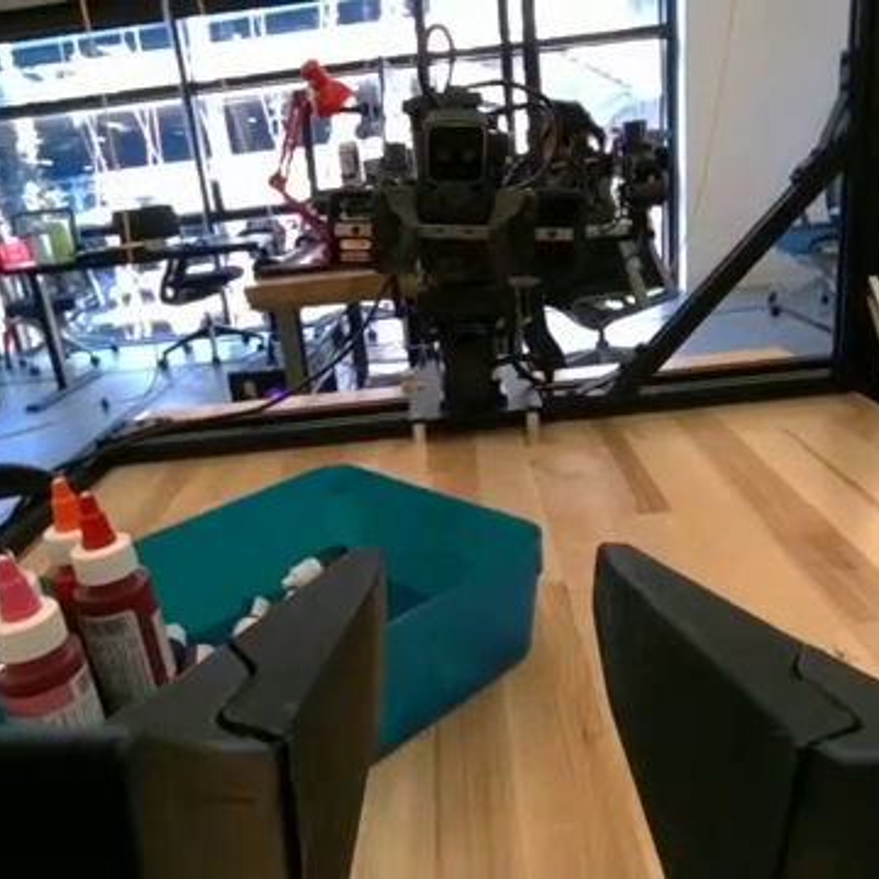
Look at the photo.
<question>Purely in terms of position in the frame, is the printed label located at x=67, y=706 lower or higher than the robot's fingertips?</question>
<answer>lower</answer>
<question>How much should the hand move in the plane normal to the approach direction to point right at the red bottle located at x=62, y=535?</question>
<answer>left: 0.183 m; down: 0.113 m</answer>
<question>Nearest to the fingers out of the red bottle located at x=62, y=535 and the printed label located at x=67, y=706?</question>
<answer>the printed label</answer>
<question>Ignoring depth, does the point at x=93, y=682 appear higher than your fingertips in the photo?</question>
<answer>no</answer>
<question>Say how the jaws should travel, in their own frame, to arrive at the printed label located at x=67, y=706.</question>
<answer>left: 0.152 m; down: 0.148 m; forward: 0.162 m</answer>
